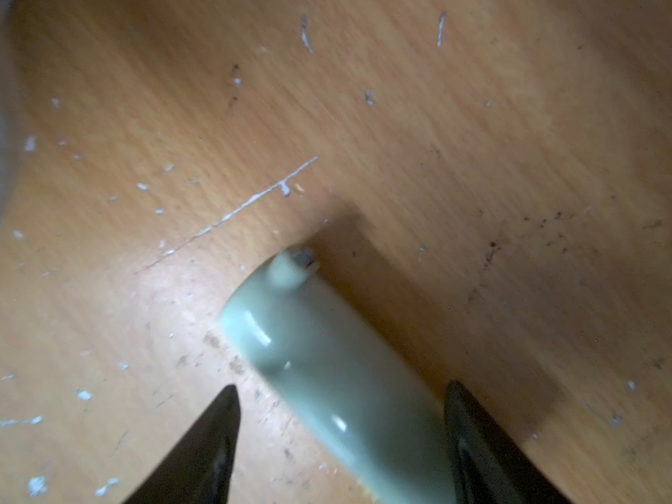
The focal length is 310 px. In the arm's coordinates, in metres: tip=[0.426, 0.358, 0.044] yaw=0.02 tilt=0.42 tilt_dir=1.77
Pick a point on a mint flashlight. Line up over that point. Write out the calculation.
Mint flashlight: at (317, 356)
Spot straight below the gripper: (337, 354)
Error right in the picture ~ -0.004 m
Error up in the picture ~ 0.013 m
Picture right, in the arm's axes = (cos(yaw), sin(yaw)) = (cos(0.02), sin(0.02)) = (1.000, 0.020)
Picture up, in the arm's axes = (-sin(yaw), cos(yaw)) = (-0.020, 1.000)
Move = error right * picture right + error up * picture up = -0.004 * (1.000, 0.020) + 0.013 * (-0.020, 1.000) = (-0.004, 0.013) m
Target = tip + move = (0.426, 0.358) + (-0.004, 0.013) = (0.422, 0.371) m
Length of the move = sqrt((-0.004)**2 + 0.013**2) = 0.014 m
Already lined up (within 0.02 m)? 0.014 < 0.02, so yes
